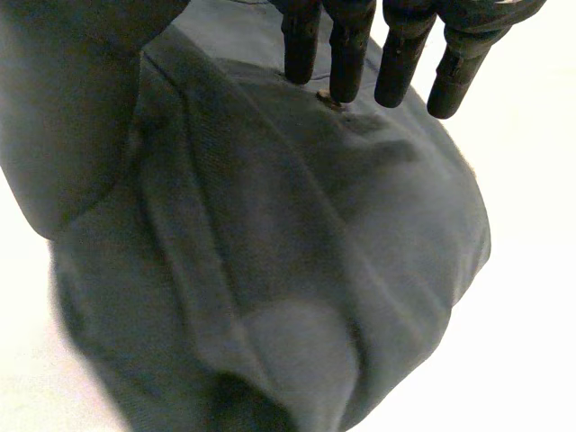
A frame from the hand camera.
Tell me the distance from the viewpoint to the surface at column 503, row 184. 61.5 cm
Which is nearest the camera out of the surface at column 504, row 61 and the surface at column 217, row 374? the surface at column 217, row 374
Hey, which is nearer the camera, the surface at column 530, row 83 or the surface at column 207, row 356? the surface at column 207, row 356
